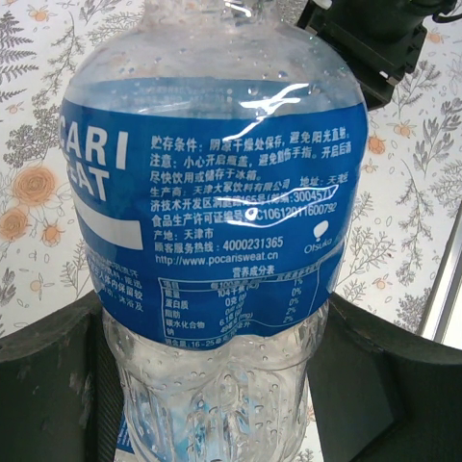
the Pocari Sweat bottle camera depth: 6 cm
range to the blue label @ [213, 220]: 6 cm
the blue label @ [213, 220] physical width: 5 cm
